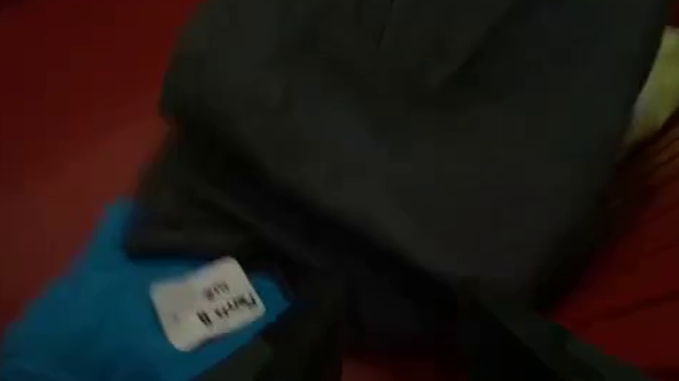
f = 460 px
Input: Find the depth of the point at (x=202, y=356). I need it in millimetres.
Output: 204 mm
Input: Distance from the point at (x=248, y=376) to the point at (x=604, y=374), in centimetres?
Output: 4.7 cm
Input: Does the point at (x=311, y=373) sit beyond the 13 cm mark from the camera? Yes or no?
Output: no
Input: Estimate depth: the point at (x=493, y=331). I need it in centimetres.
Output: 8.0 cm
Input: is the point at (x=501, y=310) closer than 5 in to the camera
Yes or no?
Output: yes
